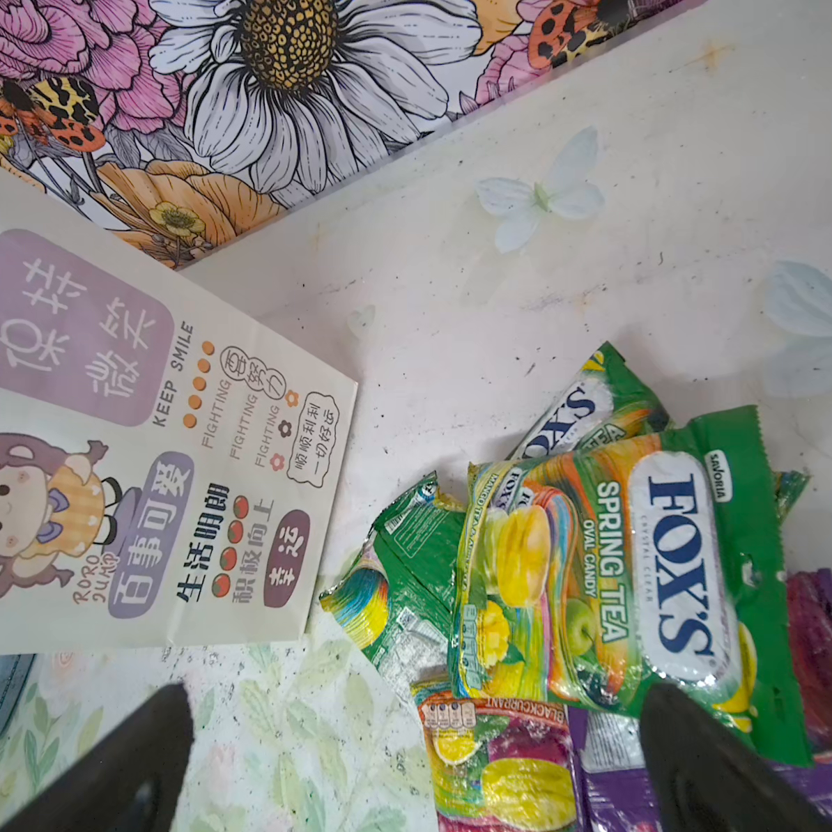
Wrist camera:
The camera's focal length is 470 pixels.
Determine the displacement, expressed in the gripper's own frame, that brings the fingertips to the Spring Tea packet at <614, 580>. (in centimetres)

9.2 centimeters right / 6.8 centimeters down / 10.8 centimeters forward

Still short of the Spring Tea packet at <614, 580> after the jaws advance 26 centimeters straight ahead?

no

